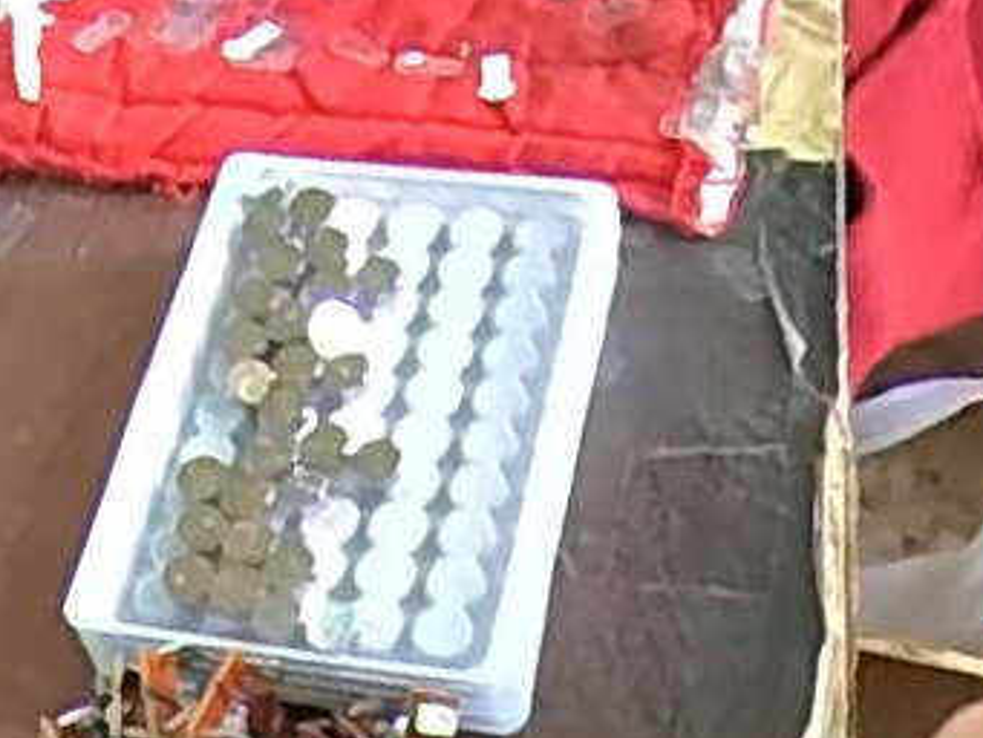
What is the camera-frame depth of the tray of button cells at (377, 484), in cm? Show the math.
Edge pixels: (395, 166), (292, 680)
Real size across the view ≈ 12.0 cm
Apparent size = √((395 - 292)² + (680 - 166)²) = 524 px
Focal length ≈ 1770 px
Distance from the camera = focal length × real size / apparent size = 1770 × 12.0 / 524 = 40.5 cm
